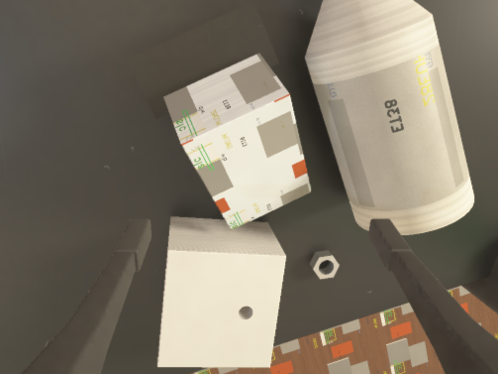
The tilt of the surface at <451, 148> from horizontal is 28 deg.
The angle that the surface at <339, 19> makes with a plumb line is 33 deg.
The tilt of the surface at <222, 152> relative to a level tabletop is 35 deg.
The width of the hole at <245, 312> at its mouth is 0.008 m.
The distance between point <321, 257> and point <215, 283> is 0.086 m.
